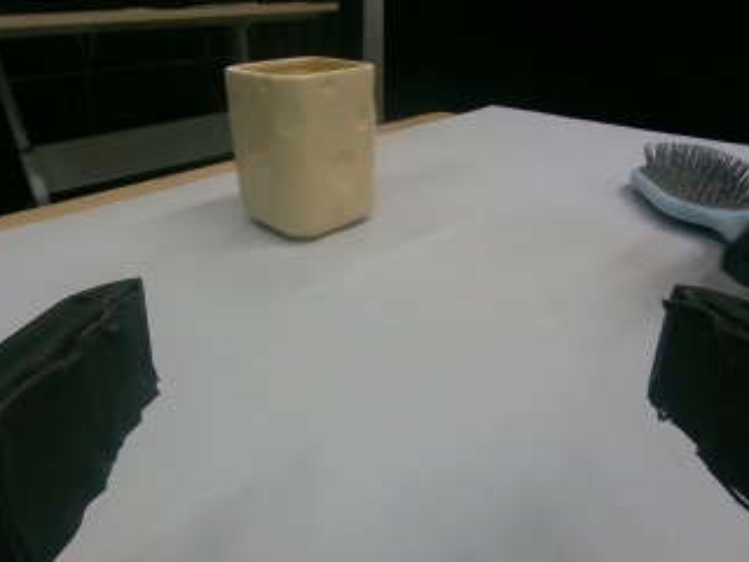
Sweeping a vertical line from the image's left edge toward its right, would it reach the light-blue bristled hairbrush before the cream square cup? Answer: no
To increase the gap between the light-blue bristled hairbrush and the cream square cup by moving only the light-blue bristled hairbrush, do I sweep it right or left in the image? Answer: right
